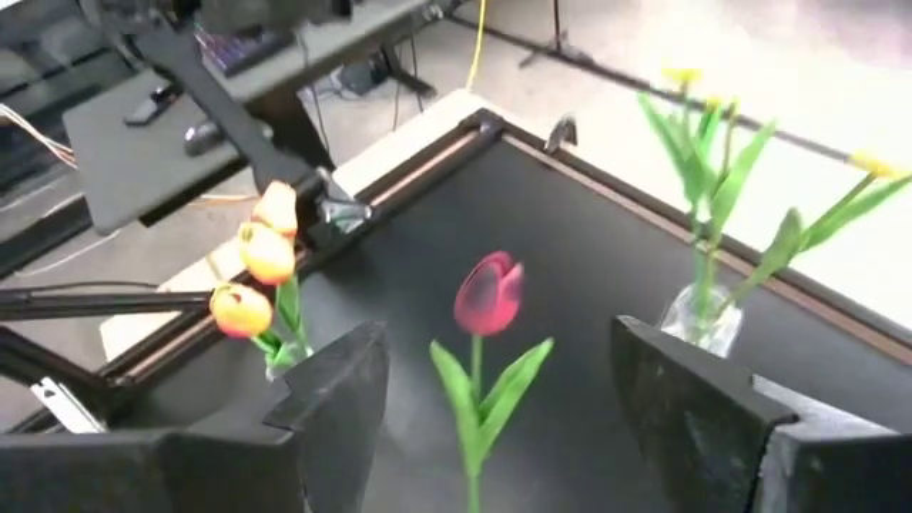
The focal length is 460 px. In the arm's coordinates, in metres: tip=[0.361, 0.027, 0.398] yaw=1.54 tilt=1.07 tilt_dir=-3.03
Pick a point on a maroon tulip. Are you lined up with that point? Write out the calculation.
Maroon tulip: pixel (489, 291)
Where the gripper would land if lowered vertically: below the image
Error right in the image ≈ -0.025 m
Error up in the image ≈ 0.086 m
Image right, in the arm's axes = (cos(yaw), sin(yaw)) = (cos(1.54), sin(1.54)) = (0.031, 1.000)
Image up, in the arm's axes = (-sin(yaw), cos(yaw)) = (-1.000, 0.031)
Move = error right · image right + error up · image up = -0.025 · (0.031, 1.000) + 0.086 · (-1.000, 0.031) = (-0.087, -0.022) m
Goal = tip + move = (0.361, 0.027) + (-0.087, -0.022) = (0.274, 0.005) m
Distance to move = √((-0.087)² + (-0.022)²) = 0.090 m
Lined up (within 0.02 m)? 0.090 ≥ 0.02, so no
